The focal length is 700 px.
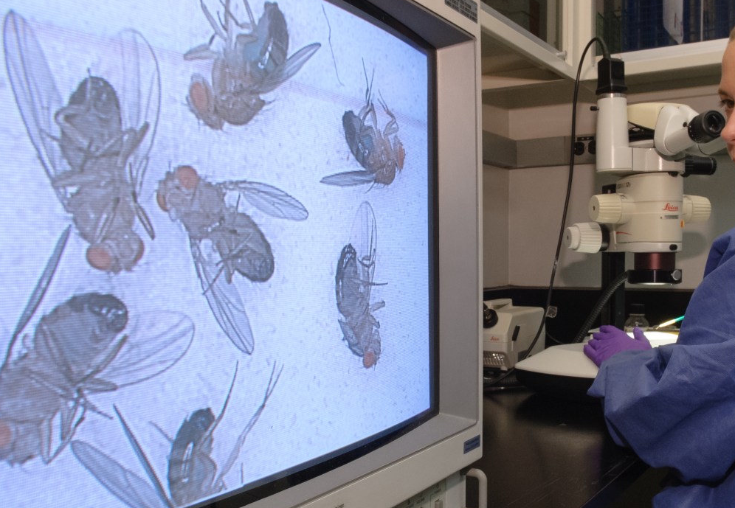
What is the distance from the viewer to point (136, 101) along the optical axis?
424 millimetres

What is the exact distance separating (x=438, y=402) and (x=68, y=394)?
432 millimetres

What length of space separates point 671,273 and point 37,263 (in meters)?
1.38

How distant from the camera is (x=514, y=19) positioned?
58.8 inches

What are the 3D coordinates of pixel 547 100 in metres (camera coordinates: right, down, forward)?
(0.51, -0.43, 1.99)

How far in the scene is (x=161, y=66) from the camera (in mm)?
440

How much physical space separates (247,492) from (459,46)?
1.62 ft

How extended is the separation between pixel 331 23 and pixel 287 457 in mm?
344

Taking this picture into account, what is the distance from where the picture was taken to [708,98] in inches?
72.0

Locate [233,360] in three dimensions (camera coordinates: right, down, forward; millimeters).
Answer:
(-90, 73, 473)

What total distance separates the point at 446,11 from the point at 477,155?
0.47ft

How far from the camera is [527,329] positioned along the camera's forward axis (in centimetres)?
163

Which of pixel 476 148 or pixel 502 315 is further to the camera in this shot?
pixel 502 315

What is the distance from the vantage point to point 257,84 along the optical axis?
1.66 feet

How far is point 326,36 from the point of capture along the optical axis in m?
0.58

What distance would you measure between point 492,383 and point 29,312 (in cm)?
121

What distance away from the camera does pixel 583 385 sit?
47.9 inches

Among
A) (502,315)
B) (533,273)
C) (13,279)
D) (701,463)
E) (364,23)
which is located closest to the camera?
(13,279)

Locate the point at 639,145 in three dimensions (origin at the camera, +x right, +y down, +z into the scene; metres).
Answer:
(0.57, -0.22, 1.47)

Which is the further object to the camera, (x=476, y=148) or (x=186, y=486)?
(x=476, y=148)

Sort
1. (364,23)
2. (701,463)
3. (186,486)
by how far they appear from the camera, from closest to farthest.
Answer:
(186,486)
(364,23)
(701,463)

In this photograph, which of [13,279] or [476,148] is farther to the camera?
[476,148]

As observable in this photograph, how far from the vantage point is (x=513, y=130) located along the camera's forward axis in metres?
2.09
